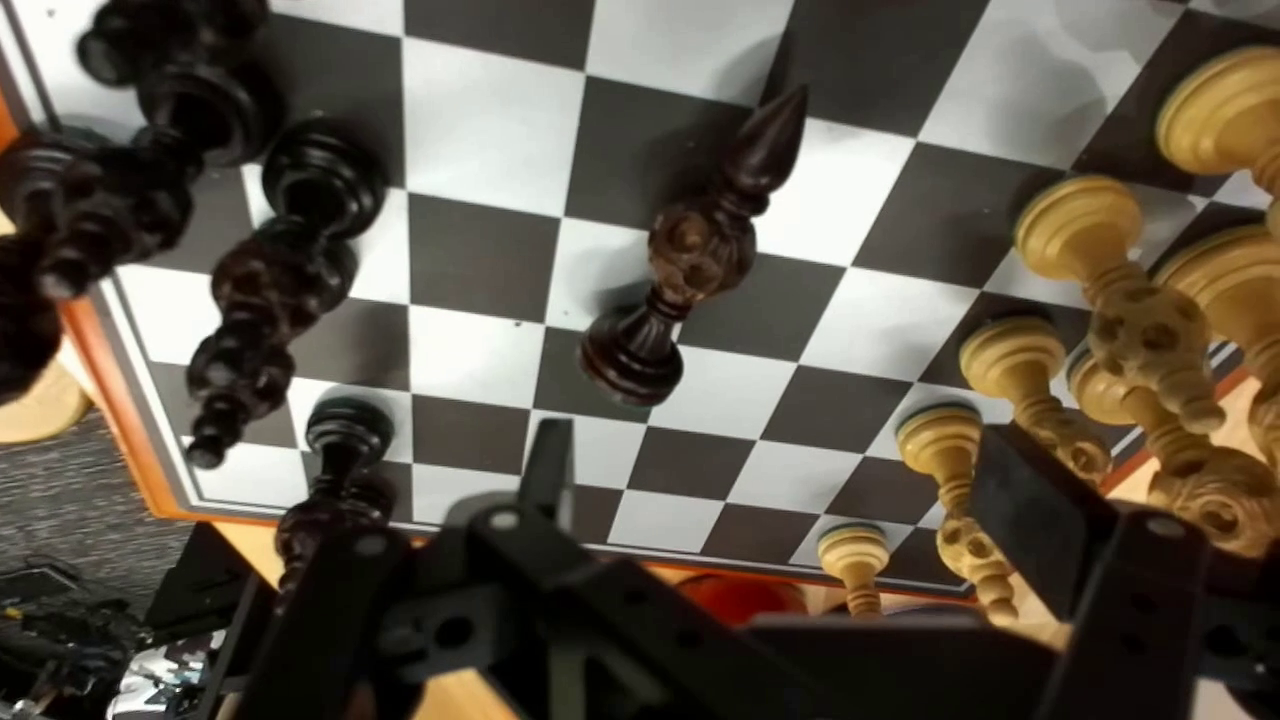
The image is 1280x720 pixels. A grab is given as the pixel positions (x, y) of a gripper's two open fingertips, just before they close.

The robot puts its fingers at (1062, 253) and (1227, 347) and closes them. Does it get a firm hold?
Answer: Yes

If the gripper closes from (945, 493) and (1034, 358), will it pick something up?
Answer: No

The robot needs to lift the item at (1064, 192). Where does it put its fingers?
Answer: [[1055, 365], [1216, 257]]

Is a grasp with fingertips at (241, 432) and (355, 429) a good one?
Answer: No

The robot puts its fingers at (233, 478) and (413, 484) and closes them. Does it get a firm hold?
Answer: Yes

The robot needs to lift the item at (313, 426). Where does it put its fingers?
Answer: [[271, 455], [375, 512]]

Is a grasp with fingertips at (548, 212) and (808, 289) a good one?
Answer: Yes

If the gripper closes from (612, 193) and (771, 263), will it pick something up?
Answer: Yes

